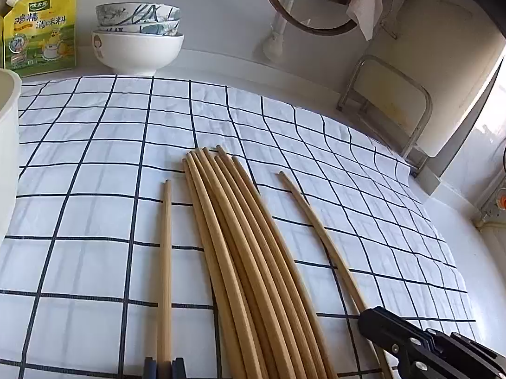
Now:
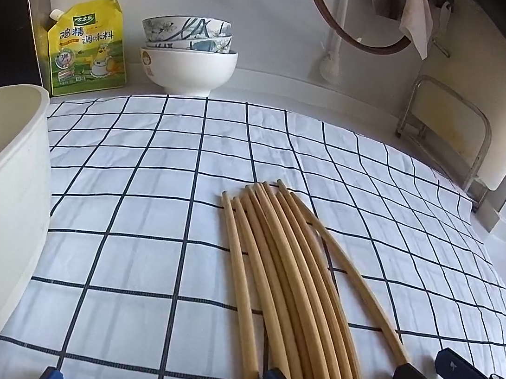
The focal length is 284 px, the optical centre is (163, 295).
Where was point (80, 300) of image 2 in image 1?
[48, 252]
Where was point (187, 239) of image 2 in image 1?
[138, 196]
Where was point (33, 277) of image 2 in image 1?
[6, 236]
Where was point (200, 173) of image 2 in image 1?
[147, 142]
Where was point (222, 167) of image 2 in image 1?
[167, 137]
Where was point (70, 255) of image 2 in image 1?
[36, 215]
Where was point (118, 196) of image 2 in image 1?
[76, 164]
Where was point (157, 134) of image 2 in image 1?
[108, 111]
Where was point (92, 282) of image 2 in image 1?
[59, 234]
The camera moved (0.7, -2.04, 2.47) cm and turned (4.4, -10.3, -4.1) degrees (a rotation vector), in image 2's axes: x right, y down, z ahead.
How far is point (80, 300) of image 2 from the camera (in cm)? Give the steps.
Match in image 1: (48, 252)
Lens distortion: too large to triangulate
Depth ≈ 14.2 cm
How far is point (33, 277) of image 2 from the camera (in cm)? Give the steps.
Match in image 1: (6, 236)
Lens distortion: too large to triangulate
Depth ≈ 15.0 cm
